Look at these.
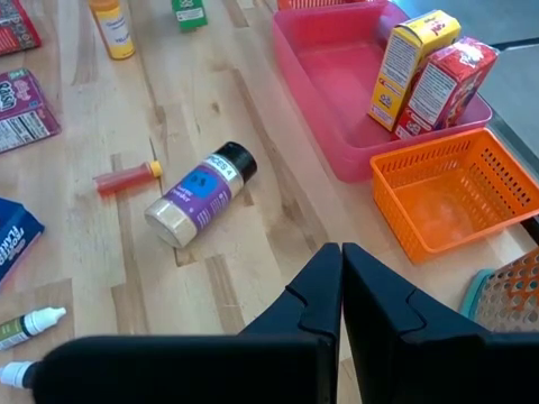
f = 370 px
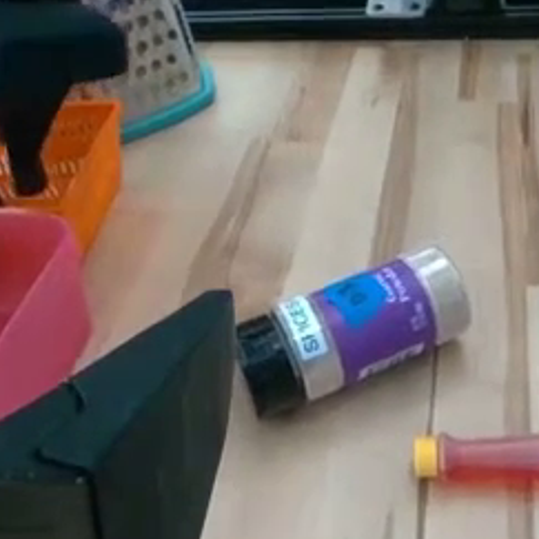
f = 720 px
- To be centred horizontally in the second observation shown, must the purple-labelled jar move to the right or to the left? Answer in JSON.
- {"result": "left"}
